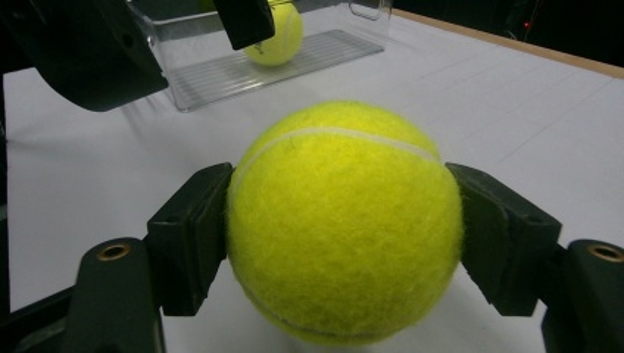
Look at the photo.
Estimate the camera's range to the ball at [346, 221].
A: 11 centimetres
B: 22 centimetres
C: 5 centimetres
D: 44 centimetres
C: 5 centimetres
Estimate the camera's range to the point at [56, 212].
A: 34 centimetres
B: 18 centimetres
B: 18 centimetres
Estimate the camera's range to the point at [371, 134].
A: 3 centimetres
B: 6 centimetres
B: 6 centimetres
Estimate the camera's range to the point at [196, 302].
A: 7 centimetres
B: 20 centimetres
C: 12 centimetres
A: 7 centimetres
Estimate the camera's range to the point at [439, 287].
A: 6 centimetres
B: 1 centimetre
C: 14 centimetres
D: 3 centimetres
A: 6 centimetres
